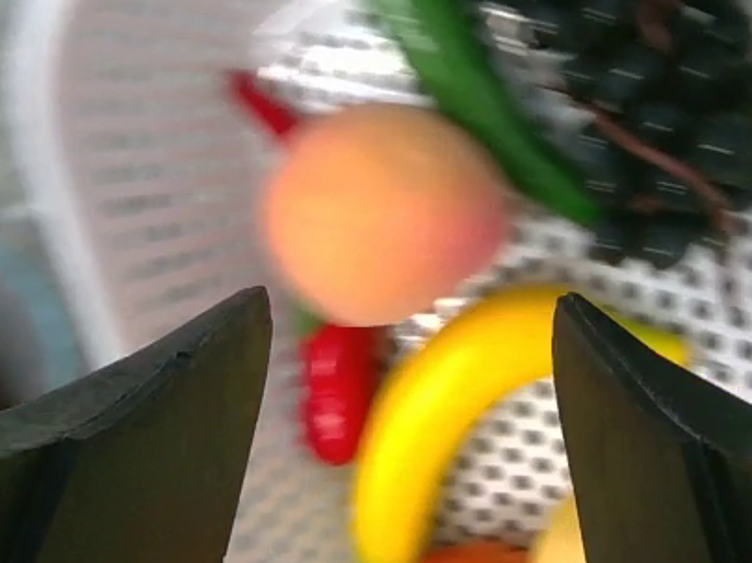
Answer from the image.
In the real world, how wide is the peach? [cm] About 7.2 cm.
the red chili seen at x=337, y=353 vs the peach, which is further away The red chili, it's more distant.
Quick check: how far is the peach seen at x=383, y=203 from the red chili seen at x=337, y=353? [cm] About 9.0 cm, straight-line.
